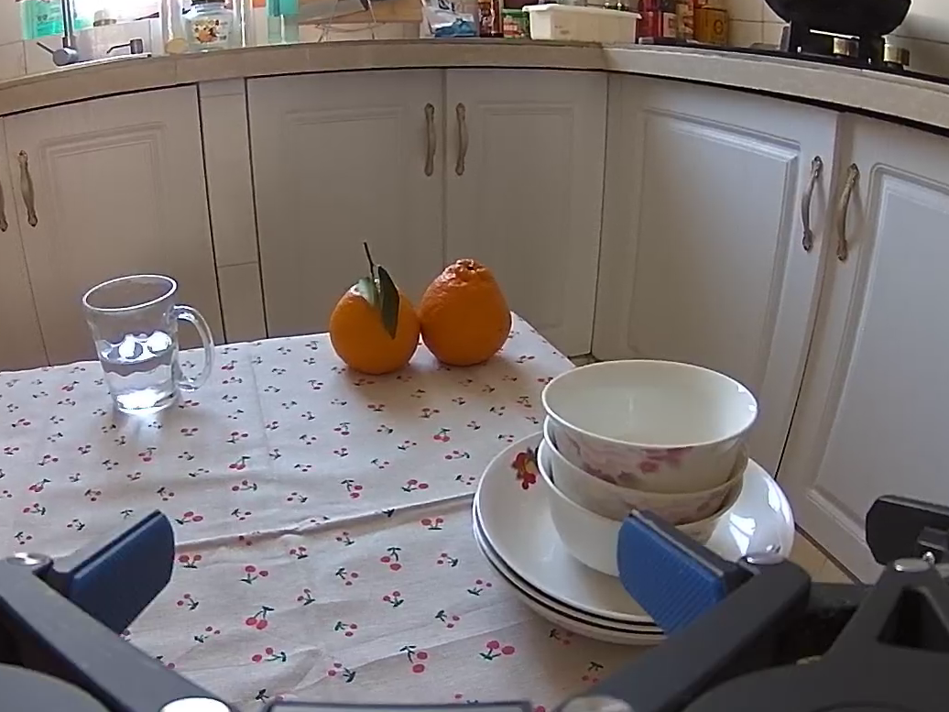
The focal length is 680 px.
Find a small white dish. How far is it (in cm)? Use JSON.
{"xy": [513, 514], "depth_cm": 37.7}
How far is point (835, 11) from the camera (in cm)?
87.6
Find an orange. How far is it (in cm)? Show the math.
Position in the image: (462, 307)
Opposite edges: (440, 274), (486, 359)
Apparent size = √((486 − 440)² + (359 − 274)²) = 97 px
Physical size ≈ 8.4 cm
Distance = focal length × physical size ÷ apparent size = 680 × 8.4 ÷ 97 = 58.9 cm
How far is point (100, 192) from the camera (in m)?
1.136
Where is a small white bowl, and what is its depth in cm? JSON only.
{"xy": [589, 534], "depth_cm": 30.6}
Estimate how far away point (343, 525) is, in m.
0.411
